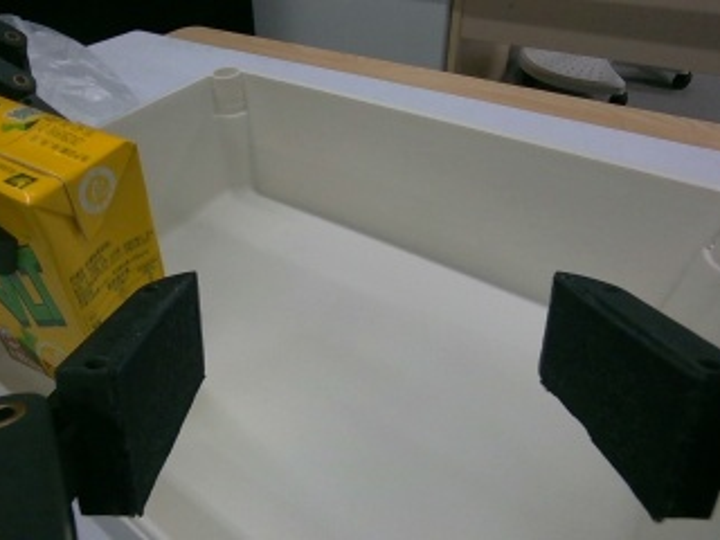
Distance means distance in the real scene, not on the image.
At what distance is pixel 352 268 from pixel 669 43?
51.58 inches

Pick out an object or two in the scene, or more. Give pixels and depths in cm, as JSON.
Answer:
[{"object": "bare tray floor", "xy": [394, 372], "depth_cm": 22.4}, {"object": "carton", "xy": [46, 226], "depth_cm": 13.1}]

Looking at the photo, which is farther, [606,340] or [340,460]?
[340,460]

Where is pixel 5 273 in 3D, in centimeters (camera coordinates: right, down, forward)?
(-11.1, 0.1, 14.6)

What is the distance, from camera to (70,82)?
391 mm

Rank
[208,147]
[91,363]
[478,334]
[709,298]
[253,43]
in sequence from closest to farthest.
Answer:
[91,363] < [709,298] < [478,334] < [208,147] < [253,43]

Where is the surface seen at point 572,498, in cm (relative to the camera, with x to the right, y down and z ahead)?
(7.7, 8.4, 18.3)

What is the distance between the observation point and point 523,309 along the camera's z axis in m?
0.253

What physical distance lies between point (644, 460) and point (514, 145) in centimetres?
17.7

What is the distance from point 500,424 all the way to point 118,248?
16.2 centimetres

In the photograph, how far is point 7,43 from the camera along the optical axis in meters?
0.174

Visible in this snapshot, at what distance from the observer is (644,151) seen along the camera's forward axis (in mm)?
368

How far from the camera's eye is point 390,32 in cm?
150.0

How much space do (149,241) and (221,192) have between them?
16.0 cm

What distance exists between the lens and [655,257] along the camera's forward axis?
0.717ft

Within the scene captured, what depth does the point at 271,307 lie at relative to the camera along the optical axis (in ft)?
0.838

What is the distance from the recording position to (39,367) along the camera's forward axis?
19.1 cm

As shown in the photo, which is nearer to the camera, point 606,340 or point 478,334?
point 606,340
